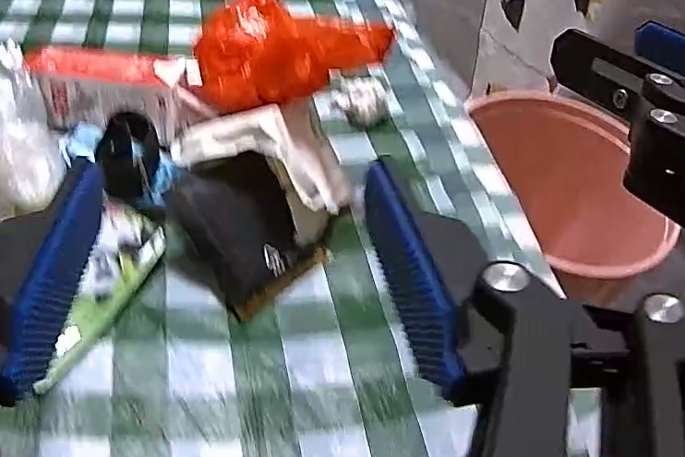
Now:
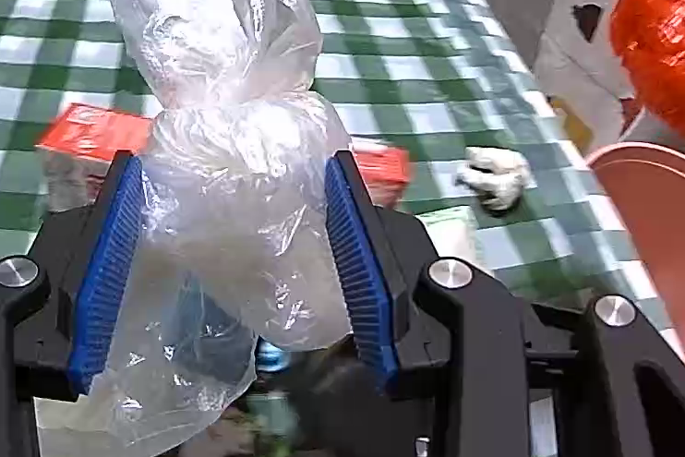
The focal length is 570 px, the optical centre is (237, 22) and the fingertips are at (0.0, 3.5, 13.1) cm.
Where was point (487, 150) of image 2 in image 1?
[357, 83]
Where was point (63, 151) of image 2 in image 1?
[35, 70]
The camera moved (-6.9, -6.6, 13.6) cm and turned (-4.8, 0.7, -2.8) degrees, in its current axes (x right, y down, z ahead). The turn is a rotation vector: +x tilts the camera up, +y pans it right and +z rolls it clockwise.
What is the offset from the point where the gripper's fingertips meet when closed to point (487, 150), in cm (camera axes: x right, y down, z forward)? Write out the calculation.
Same point in image 1: (357, 83)
Lens distortion: too large to triangulate
Estimated depth ≈ 33.2 cm
Right of the camera ≈ 16.0 cm
Down from the camera ≈ 8.1 cm
Offset = (right, down, depth) - fingertips = (16.0, 8.1, 33.2) - (0.0, 3.5, 13.1) = (16.0, 4.6, 20.1) cm
Between the fingers? no
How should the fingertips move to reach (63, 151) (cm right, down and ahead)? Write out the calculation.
Same point in image 1: (35, 70)
Lens distortion: small
With the camera's turn undone = (35, 70) rotated by (4.8, -0.7, 2.8) degrees = (27, 12)
Shift in y = 12 - 151 = -139 px
Pixels from centre = 12 - 22 = -10 px
Depth = (focal length × move down - pixels from centre × move ahead) / shift = (570 × (-6.6) - (-10) × 13.6) / (-139) = (-3762 - (-136)) / (-139) = -3626 / (-139) = 26.1 cm
Right of the camera ≈ -8.4 cm
Down from the camera ≈ 6.2 cm
Offset = (right, down, depth) - fingertips = (-8.4, 6.2, 26.1) - (0.0, 3.5, 13.1) = (-8.4, 2.7, 13.0) cm
Between the fingers? no
